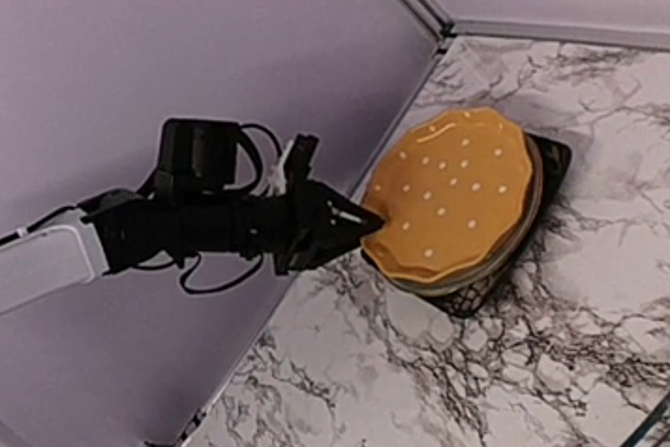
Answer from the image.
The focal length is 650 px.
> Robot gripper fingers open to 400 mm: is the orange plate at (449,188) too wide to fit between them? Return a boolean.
False
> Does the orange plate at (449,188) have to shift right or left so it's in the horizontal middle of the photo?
Left
